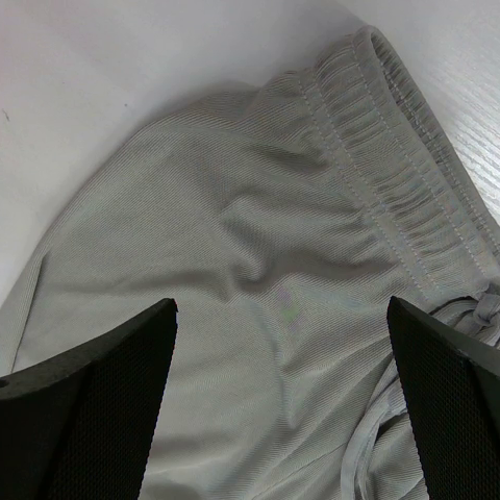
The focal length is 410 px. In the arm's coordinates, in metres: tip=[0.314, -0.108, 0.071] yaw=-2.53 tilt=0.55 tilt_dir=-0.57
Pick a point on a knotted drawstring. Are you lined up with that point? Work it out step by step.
Knotted drawstring: pixel (488, 320)
Spot straight below the gripper: (305, 256)
Error right in the image ≈ 0.082 m
Error up in the image ≈ -0.017 m
Image right, in the arm's axes = (cos(yaw), sin(yaw)) = (cos(-2.53), sin(-2.53)) = (-0.819, -0.574)
Image up, in the arm's axes = (-sin(yaw), cos(yaw)) = (0.574, -0.819)
Move = error right * image right + error up * image up = 0.082 * (-0.819, -0.574) + (-0.017) * (0.574, -0.819) = (-0.077, -0.033) m
New position = tip + move = (0.314, -0.108) + (-0.077, -0.033) = (0.237, -0.141) m
Length of the move = sqrt((-0.077)^2 + (-0.033)^2) = 0.084 m
Lined up (within 0.02 m)? 0.084 >= 0.02, so no
